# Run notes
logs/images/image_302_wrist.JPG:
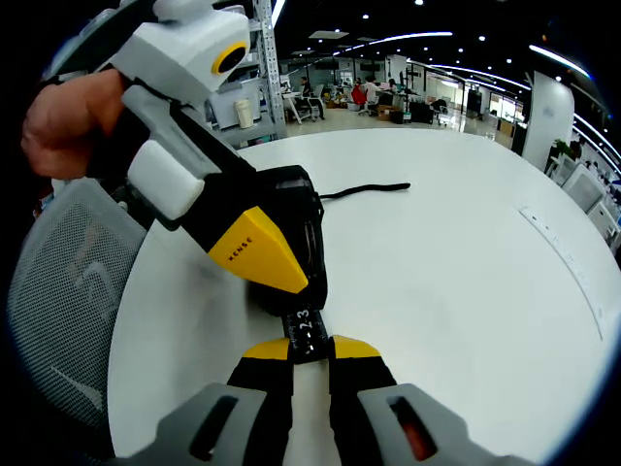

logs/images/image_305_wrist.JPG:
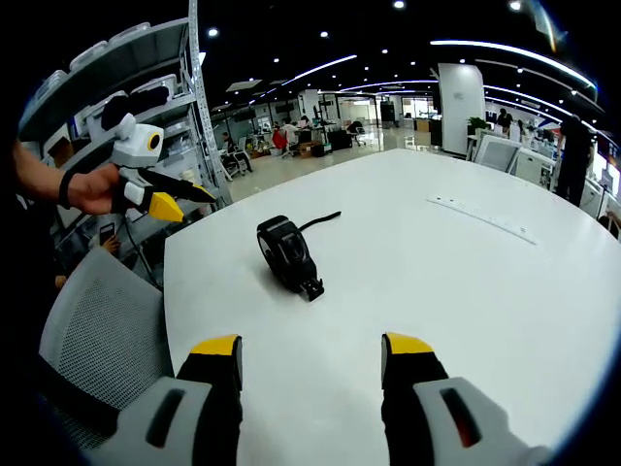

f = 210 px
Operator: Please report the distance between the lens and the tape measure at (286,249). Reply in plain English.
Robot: The range from the camera to the tape measure at (286,249) is 0.24 meters.
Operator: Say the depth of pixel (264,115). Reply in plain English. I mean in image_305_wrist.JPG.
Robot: Along the camera's viewing axis, pixel (264,115) is 5.24 meters out.
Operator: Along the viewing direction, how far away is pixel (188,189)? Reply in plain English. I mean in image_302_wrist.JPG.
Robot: The camera depth at pixel (188,189) is 0.07 meters.
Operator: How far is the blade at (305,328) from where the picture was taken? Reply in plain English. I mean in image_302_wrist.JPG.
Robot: The camera is separated from the blade at (305,328) by 0.11 meters.
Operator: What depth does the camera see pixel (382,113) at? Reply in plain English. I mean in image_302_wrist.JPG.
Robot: Pixel (382,113) appears at a camera distance of 3.61 meters.
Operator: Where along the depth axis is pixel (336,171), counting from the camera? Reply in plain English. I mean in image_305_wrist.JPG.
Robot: Pixel (336,171) sits 0.72 meters from the camera.
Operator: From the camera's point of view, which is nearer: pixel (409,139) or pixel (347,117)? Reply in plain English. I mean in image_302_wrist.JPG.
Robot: Of pixel (409,139) and pixel (347,117), the one in front from the camera's view is pixel (409,139).
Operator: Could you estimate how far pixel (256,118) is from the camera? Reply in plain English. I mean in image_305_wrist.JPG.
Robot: Judging by eye, pixel (256,118) is 5.21 meters from the camera.
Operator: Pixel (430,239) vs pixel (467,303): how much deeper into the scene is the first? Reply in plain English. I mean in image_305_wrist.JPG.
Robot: Subtracting the depth of pixel (467,303) from that of pixel (430,239) gives 0.12 meters.
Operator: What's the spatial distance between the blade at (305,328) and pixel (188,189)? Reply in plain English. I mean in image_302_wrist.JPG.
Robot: From the blade at (305,328) to pixel (188,189) it is 0.09 meters.
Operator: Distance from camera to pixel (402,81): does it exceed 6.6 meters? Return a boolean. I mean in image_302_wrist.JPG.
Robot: false
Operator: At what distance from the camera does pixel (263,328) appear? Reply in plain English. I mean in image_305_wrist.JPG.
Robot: The camera's distance to pixel (263,328) comes out to 0.22 meters.
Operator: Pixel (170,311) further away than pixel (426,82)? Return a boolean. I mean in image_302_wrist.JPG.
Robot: false
